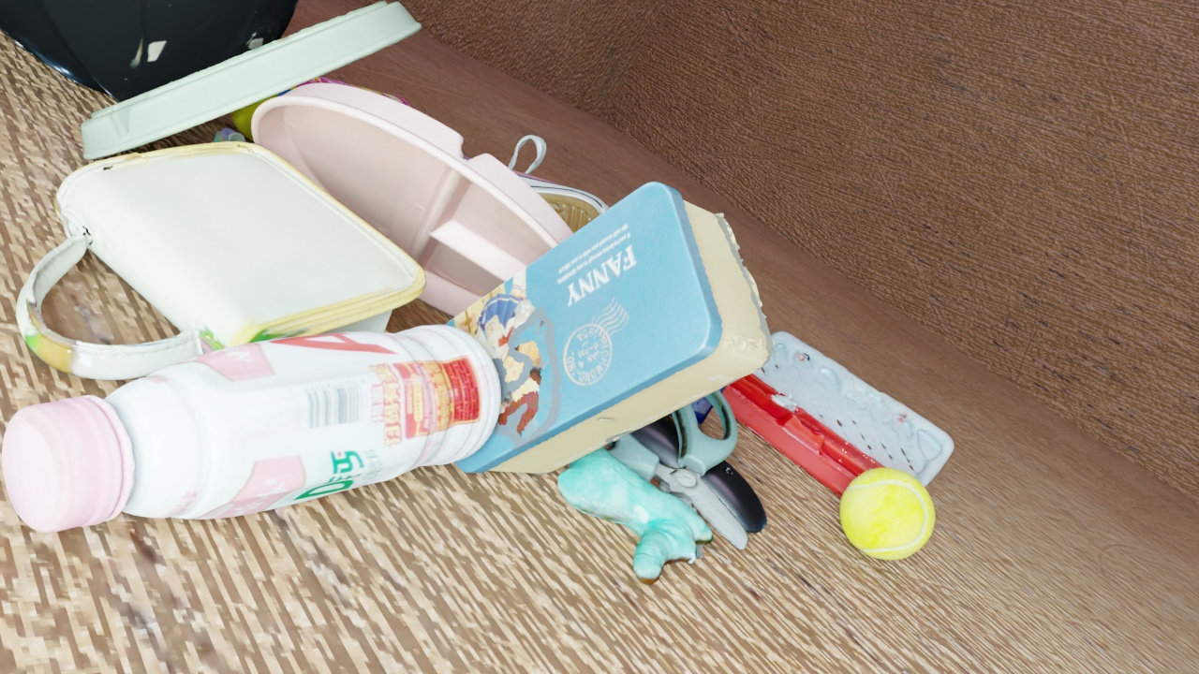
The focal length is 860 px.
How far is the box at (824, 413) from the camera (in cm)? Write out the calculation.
Edge pixels: (755, 372), (925, 486)
Actual size parallel to the image plane ≈ 18.5 cm
Size in pixels = √((925 - 755)² + (486 - 372)²) = 205 px
Depth = focal length · actual size / size in pixels = 860 · 18.5 / 205 = 77.6 cm
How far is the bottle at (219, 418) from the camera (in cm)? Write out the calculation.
Edge pixels: (3, 477), (498, 380)
Actual size parallel to the image plane ≈ 20.2 cm
Size in pixels = √((498 - 3)² + (477 - 380)²) = 504 px
Depth = focal length · actual size / size in pixels = 860 · 20.2 / 504 = 34.5 cm
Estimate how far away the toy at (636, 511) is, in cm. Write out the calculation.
Edge pixels: (588, 454), (691, 562)
Actual size parallel to the image plane ≈ 8.1 cm
Size in pixels = √((691 - 588)² + (562 - 454)²) = 149 px
Depth = focal length · actual size / size in pixels = 860 · 8.1 / 149 = 46.8 cm
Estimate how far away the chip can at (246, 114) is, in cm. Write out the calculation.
Edge pixels: (213, 140), (397, 96)
Actual size parallel to the image plane ≈ 18.7 cm
Size in pixels = √((397 - 213)² + (140 - 96)²) = 189 px
Depth = focal length · actual size / size in pixels = 860 · 18.7 / 189 = 85.1 cm
